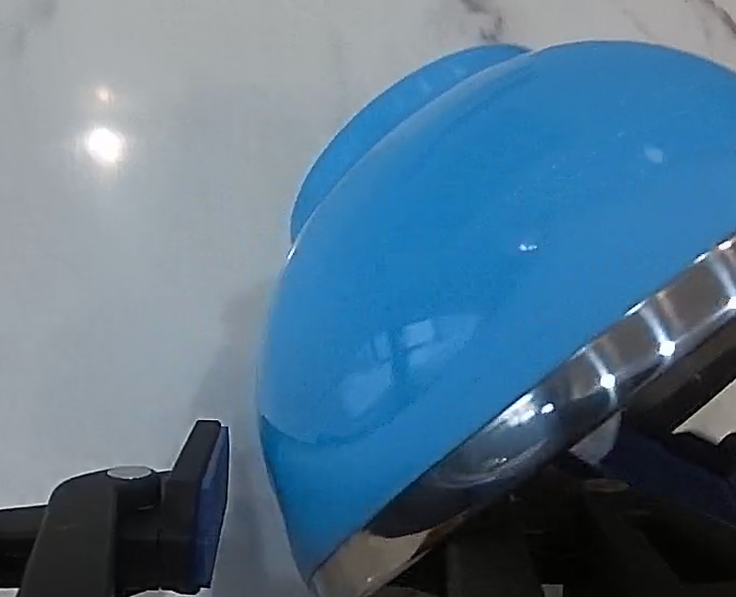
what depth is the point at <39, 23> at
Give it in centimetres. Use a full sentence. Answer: From the lens, the point at <39, 23> is about 21.2 centimetres away.
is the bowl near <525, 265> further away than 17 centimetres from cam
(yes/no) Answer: no
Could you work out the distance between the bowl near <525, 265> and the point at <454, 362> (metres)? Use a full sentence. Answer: The vector from the bowl near <525, 265> to the point at <454, 362> has a length of 0.012 metres.
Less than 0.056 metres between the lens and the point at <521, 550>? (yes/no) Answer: no
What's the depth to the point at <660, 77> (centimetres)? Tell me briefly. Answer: The depth of the point at <660, 77> is 9.4 centimetres.
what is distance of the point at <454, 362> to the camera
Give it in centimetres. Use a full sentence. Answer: The camera is separated from the point at <454, 362> by 8.2 centimetres.
